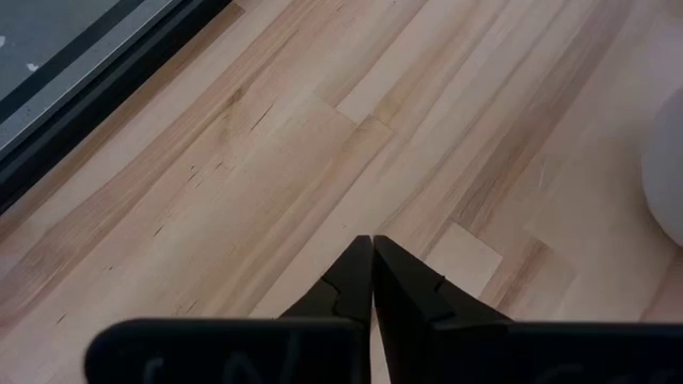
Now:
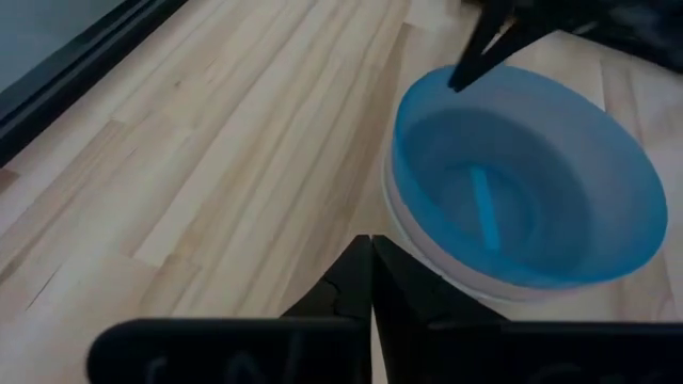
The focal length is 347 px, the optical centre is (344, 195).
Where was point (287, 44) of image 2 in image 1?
out of view
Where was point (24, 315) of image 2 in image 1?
[248, 135]
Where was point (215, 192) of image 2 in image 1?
[418, 63]
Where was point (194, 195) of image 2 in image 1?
[398, 62]
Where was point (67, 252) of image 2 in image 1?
[282, 90]
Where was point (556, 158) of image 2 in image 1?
out of view
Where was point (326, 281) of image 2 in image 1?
on the gripper
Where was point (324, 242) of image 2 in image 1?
[523, 141]
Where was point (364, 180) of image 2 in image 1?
[579, 86]
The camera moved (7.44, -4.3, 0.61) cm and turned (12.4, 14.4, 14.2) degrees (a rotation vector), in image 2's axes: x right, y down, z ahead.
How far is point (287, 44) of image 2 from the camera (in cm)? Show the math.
Match in image 1: out of view, so can't triangulate
Depth by eye ≈ 38.9 cm
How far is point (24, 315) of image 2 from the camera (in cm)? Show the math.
Match in image 1: (248, 135)
Lens distortion: small
Without the rotation = (248, 135) rotated by (-12.4, -14.4, -14.2) degrees = (143, 248)
Shift in x = 143 − 24 = 119 px
Pixels from centre = 143 − 344 = -201 px
Depth = (focal length × move right − pixels from centre × move ahead) ÷ shift = (347 × 7.44 − (-201) × 0.61) ÷ 119 = (2581.68 − (-122.61)) ÷ 119 = 2704.29 ÷ 119 = 22.7 cm
